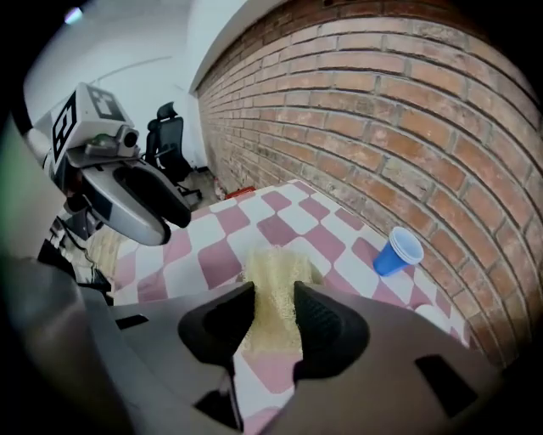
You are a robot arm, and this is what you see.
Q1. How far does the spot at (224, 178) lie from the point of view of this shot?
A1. Somewhere near 57.1 inches.

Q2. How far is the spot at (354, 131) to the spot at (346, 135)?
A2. Approximately 0.9 inches.

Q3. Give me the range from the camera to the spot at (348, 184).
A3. Close to 12.9 inches.

